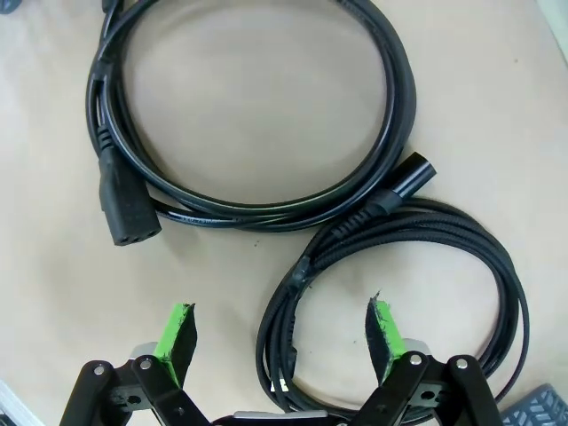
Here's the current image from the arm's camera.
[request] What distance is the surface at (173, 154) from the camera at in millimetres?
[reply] Around 155 mm.
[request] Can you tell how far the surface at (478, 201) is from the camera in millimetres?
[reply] Around 152 mm.
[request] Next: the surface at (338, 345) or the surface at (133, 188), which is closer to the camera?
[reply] The surface at (133, 188).
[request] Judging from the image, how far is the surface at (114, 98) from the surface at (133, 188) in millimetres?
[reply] Around 49 mm.
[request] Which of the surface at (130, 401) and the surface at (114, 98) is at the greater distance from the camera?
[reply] The surface at (114, 98).
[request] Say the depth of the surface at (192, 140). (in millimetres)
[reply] Around 153 mm.
